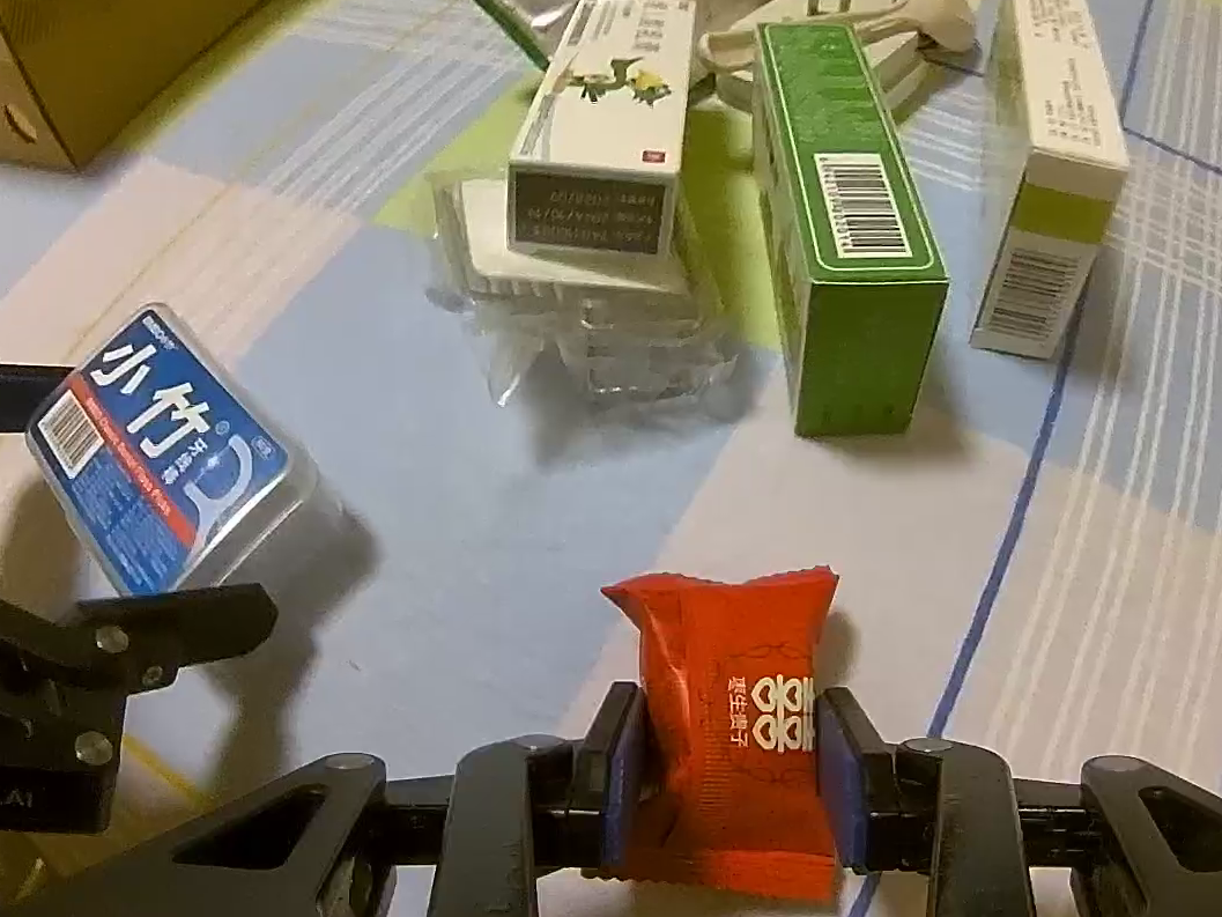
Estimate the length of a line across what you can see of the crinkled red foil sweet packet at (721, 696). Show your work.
Real span ≈ 5.1 cm
Edge pixels: (720, 583), (723, 890)
Span in pixels = √((723 − 720)² + (890 − 583)²) = 307 px
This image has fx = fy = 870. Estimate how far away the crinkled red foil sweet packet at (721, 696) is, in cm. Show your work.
Depth = focal length × real span ÷ span in pixels = 870 × 5.1 ÷ 307 = 14.5 cm
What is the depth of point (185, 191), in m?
0.27
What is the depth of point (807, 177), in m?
0.19
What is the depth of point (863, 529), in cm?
21.0
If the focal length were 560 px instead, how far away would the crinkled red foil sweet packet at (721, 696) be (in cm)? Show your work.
Depth = focal length × real span ÷ span in pixels = 560 × 5.1 ÷ 307 = 9.3 cm
